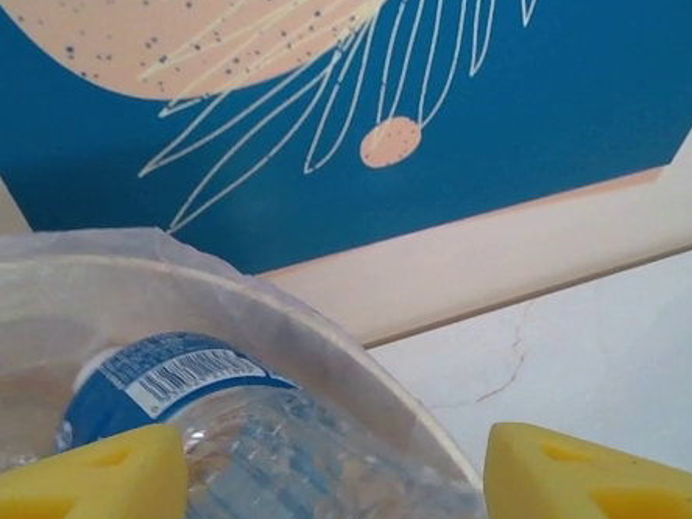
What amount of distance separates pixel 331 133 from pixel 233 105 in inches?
2.25

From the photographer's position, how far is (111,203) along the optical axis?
30.0cm

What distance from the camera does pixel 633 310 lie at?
52.5 cm

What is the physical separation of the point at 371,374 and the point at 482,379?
0.34m

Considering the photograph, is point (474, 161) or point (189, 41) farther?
point (474, 161)

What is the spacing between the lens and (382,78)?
296 mm

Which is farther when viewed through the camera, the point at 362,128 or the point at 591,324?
the point at 591,324

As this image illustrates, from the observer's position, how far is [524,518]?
8.1 cm

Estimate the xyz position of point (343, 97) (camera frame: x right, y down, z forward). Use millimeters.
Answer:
(-1, -79, 297)

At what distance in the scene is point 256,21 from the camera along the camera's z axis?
0.25m

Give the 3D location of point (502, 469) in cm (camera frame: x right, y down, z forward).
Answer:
(2.2, 2.9, 8.8)

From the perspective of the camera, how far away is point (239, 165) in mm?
309

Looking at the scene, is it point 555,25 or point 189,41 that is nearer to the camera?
point 189,41

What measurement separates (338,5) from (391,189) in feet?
0.43

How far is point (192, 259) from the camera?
18.2cm

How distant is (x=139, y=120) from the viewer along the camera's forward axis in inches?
10.53

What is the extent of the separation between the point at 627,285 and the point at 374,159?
312 millimetres

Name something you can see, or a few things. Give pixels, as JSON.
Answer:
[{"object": "blue-labelled bottle", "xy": [234, 487]}]
